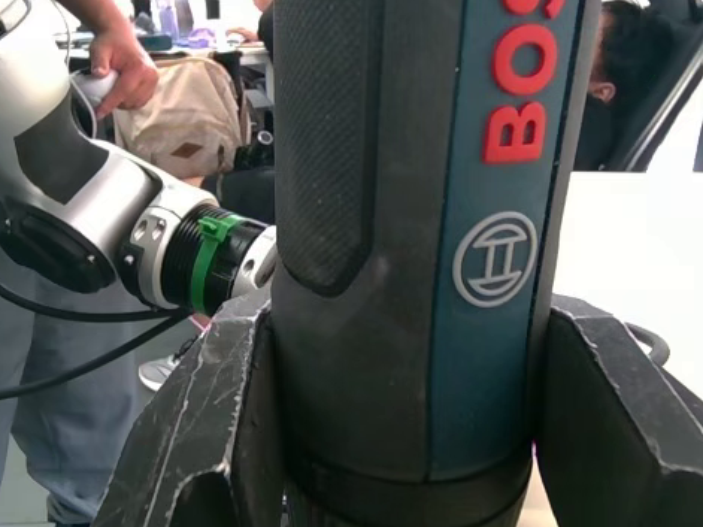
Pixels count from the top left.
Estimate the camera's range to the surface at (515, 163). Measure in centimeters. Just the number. 6.1
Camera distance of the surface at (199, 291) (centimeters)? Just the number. 29.2
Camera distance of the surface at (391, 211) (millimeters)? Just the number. 61
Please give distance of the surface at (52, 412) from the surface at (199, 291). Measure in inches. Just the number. 26.1
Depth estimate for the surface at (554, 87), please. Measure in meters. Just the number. 0.060
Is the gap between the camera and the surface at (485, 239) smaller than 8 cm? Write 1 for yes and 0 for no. 1
